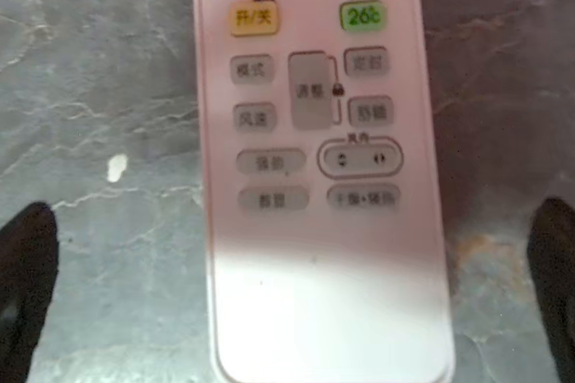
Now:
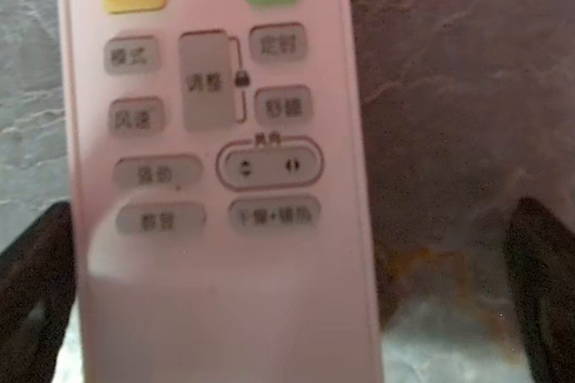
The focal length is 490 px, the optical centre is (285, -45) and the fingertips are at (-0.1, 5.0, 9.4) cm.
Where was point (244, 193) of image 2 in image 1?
[340, 180]
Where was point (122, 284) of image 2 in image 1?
[241, 252]
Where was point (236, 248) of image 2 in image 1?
[333, 224]
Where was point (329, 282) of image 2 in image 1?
[408, 254]
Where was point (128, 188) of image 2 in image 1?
[248, 174]
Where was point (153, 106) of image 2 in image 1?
[269, 109]
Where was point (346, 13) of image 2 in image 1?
[420, 39]
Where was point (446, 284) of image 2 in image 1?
[501, 270]
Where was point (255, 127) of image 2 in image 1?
[348, 127]
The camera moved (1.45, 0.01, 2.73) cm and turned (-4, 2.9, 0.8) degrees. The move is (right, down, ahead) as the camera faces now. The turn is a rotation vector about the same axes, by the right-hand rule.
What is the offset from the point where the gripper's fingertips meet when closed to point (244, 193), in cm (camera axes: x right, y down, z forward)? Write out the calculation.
In image 1: (340, 180)
Lens distortion: small
Corrected for the turn = (340, 180) rotated by (4, -2.9, -0.8) degrees = (317, 138)
Disparity in x = 317 − 244 = 73 px
Pixels from centre = 317 − 285 = 32 px
Depth = (focal length × move right − pixels from centre × move ahead) ÷ disparity = (490 × 1.45 − 32 × 2.73) ÷ 73 = (710.5 − 87.36) ÷ 73 = 623.14 ÷ 73 = 8.5 cm
Right of the camera ≈ -0.7 cm
Down from the camera ≈ 3.9 cm
From the fingertips = (right, down, depth) − fingertips = (-0.7, 3.9, 8.5) − (-0.1, 5.0, 9.4) = (-0.6, -1.1, -0.9) cm
If I closed now, would that point be between the fingertips? maybe
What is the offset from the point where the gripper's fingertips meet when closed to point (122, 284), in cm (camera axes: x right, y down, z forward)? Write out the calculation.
In image 1: (241, 252)
Lens distortion: small
Corrected for the turn = (241, 252) rotated by (4, -2.9, -0.8) degrees = (222, 209)
Disparity in x = 222 − 122 = 100 px
Pixels from centre = 222 − 285 = -63 px
Depth = (focal length × move right − pixels from centre × move ahead) ÷ disparity = (490 × 1.45 − (-63) × 2.73) ÷ 100 = (710.5 − (-171.99)) ÷ 100 = 882.49 ÷ 100 = 8.8 cm
Right of the camera ≈ -2.9 cm
Down from the camera ≈ 5.6 cm
From the fingertips = (right, down, depth) − fingertips = (-2.9, 5.6, 8.8) − (-0.1, 5.0, 9.4) = (-2.8, 0.6, -0.6) cm
If I closed now, would that point be between the fingertips? maybe
